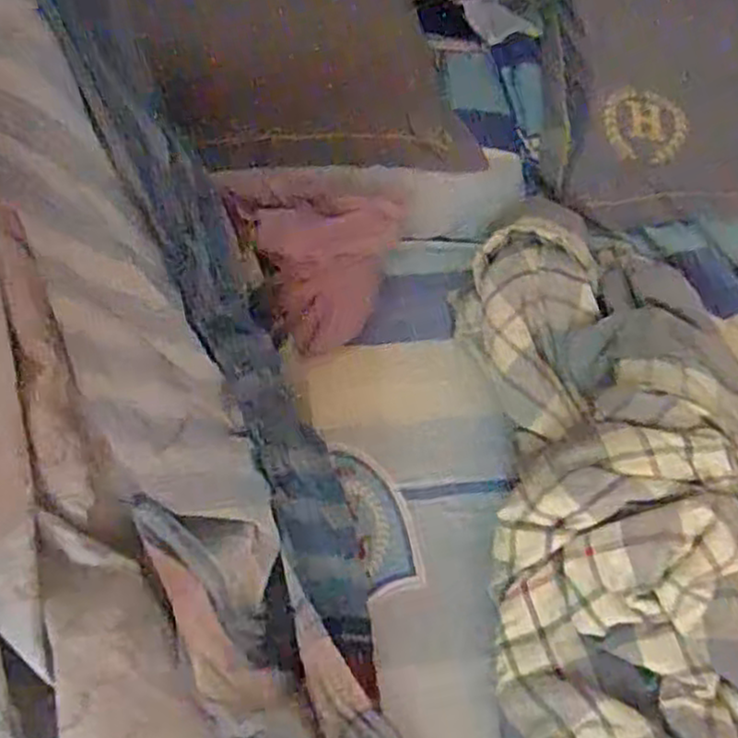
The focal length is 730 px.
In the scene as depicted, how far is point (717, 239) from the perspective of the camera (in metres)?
1.017

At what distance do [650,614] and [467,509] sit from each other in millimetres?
200

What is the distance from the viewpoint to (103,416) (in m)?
0.582

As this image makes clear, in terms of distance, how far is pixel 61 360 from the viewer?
558 millimetres

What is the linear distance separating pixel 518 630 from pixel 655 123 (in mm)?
678

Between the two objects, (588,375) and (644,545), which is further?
(588,375)

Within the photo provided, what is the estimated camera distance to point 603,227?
3.197ft

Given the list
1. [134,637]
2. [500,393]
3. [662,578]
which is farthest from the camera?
[500,393]

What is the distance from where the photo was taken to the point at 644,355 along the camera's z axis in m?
0.783

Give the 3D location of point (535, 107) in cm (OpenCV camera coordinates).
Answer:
(24.8, -39.1, 104.0)

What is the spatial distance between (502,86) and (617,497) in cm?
62.6

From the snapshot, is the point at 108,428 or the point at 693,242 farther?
the point at 693,242

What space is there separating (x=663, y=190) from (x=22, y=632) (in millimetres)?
906

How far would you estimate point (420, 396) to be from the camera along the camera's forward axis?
0.847 m

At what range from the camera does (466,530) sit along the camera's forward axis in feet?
2.581

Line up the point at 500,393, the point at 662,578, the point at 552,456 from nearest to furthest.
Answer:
the point at 662,578 < the point at 552,456 < the point at 500,393

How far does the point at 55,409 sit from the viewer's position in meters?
0.573

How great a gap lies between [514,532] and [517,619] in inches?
2.92

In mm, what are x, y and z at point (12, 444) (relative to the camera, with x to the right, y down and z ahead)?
(-275, 54, 570)

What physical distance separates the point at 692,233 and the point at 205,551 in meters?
0.789

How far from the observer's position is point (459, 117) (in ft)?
3.150

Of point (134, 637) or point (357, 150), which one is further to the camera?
point (357, 150)

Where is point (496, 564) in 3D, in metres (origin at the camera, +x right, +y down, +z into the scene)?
(0.118, 0.176, 0.726)
